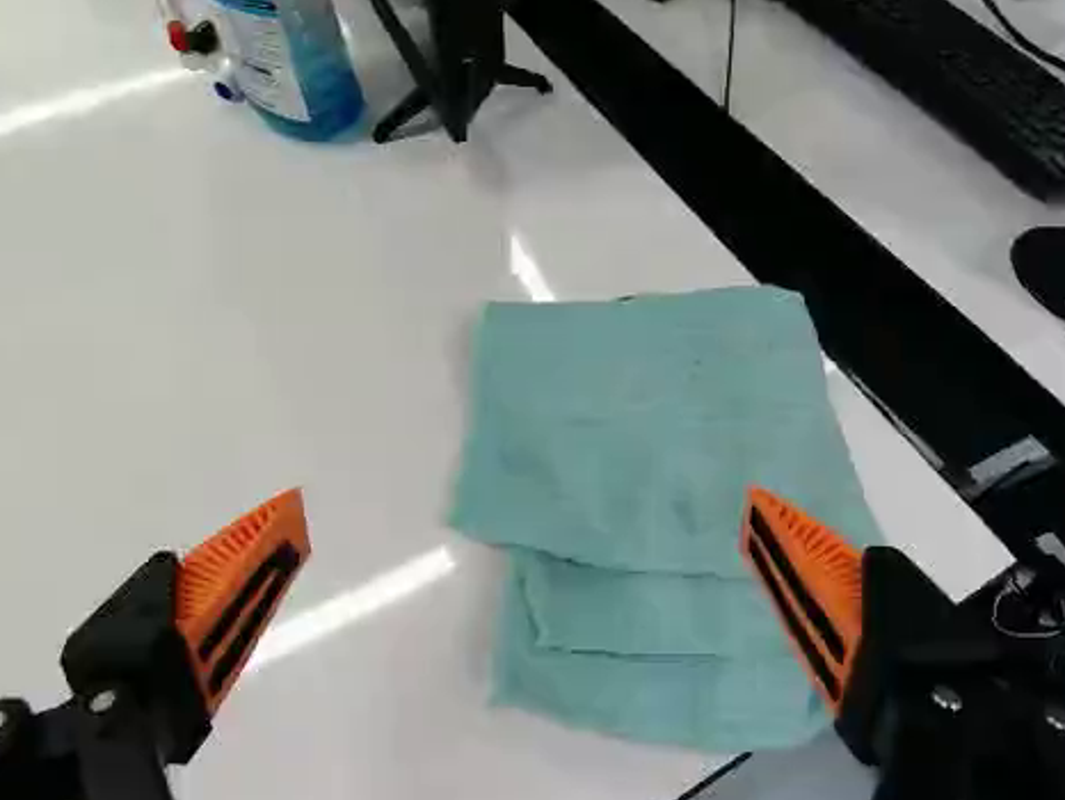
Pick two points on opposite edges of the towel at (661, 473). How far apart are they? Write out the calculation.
Actual size ≈ 20.8 cm
Edge pixels: (649, 296), (681, 745)
Size in the image = √((681 - 649)² + (745 - 296)²) = 450 px
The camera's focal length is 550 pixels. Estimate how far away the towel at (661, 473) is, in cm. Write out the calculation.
Distance = focal length × actual size / size in the image = 550 × 20.8 / 450 = 25.4 cm
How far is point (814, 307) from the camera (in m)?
0.375
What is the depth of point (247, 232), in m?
0.375
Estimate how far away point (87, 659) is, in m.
0.103
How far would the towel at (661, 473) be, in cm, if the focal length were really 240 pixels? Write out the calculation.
Distance = focal length × actual size / size in the image = 240 × 20.8 / 450 = 11.1 cm
